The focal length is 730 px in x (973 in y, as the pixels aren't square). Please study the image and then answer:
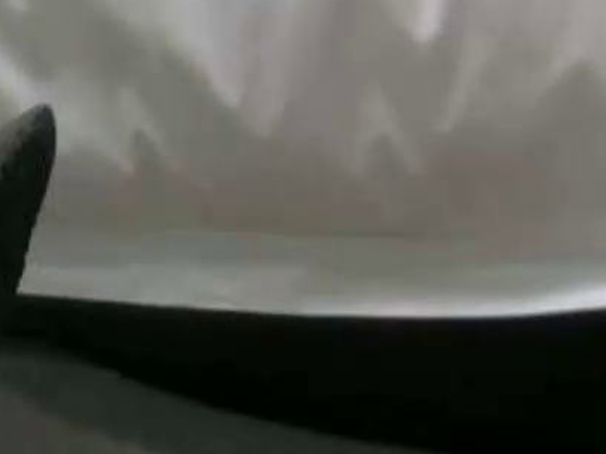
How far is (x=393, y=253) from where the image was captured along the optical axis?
418 mm

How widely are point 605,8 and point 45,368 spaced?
434mm

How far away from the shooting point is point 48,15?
0.391 meters

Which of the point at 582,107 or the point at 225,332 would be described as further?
the point at 225,332

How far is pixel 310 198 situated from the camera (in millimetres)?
410

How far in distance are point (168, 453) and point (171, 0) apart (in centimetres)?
28.7

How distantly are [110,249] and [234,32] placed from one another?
0.138 meters

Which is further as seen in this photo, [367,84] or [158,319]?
[158,319]

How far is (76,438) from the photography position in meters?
0.574

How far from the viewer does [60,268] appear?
0.463 meters

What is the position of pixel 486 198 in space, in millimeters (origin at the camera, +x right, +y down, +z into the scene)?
(100, -13, 394)

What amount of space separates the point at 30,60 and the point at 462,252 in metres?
0.254

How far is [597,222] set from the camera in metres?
0.389

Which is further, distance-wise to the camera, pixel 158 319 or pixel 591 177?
pixel 158 319

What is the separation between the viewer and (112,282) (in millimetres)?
459

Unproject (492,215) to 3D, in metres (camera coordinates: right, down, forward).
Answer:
(0.104, -0.006, 0.398)

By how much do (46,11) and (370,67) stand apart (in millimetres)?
177

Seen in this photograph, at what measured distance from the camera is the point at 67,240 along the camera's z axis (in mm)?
450

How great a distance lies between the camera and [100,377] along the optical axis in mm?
571

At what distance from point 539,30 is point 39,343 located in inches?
15.91

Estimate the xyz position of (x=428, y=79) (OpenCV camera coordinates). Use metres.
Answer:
(0.065, -0.058, 0.369)
